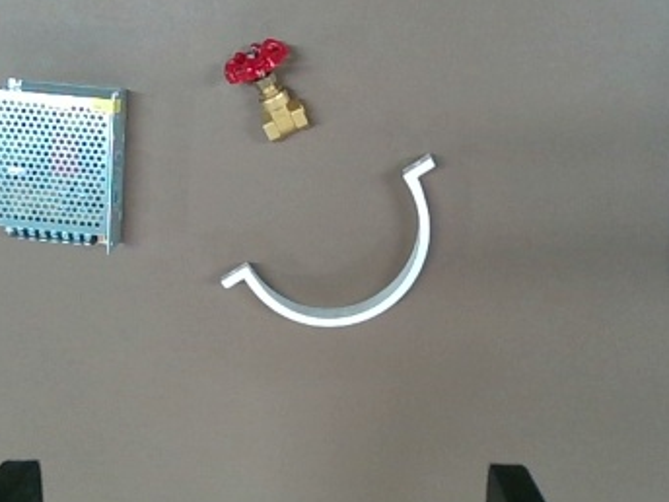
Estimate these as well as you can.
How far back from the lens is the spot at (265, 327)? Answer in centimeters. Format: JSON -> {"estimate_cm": 66}
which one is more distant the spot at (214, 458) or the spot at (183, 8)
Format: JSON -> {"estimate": "spot at (214, 458)"}
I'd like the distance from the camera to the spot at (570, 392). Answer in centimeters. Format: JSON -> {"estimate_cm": 67}
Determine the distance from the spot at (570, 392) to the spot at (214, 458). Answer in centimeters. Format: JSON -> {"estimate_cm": 32}
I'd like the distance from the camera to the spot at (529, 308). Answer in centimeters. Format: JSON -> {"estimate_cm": 65}
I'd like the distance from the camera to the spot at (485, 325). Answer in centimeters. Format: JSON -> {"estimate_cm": 66}
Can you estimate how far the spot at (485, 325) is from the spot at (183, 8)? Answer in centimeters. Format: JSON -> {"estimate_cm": 36}
